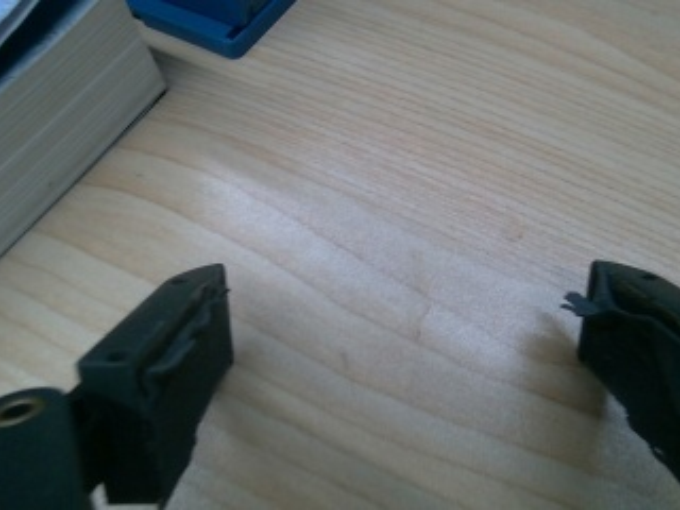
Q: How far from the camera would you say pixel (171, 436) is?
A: 0.066 m.
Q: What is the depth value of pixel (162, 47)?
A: 0.151 m.
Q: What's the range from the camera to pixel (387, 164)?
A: 0.126 m.
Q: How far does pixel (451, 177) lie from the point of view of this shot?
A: 0.123 m.
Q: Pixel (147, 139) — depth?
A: 0.133 m.
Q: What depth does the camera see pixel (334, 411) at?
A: 0.097 m.
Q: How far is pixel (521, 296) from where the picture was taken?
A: 0.107 m.
